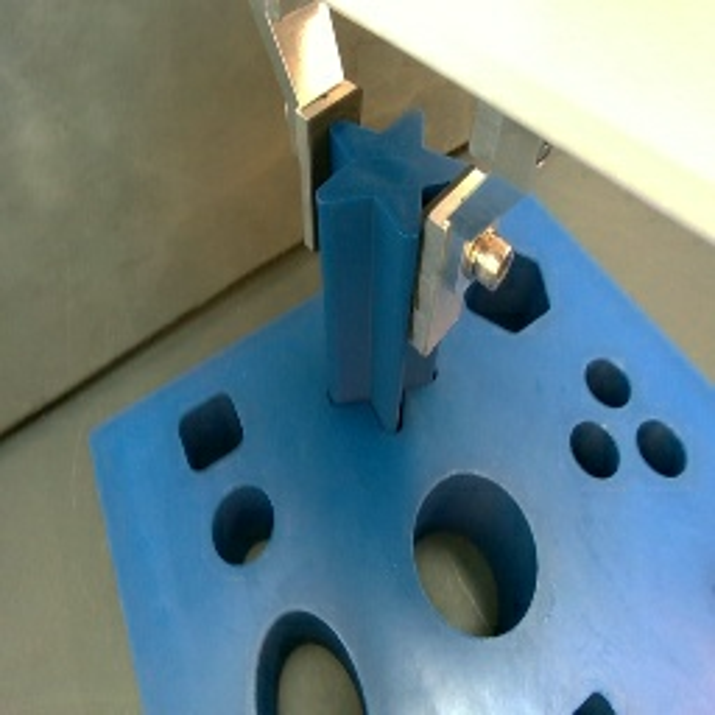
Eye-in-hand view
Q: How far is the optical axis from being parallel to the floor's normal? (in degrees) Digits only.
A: 36
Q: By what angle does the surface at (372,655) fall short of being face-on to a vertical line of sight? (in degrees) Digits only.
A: 1
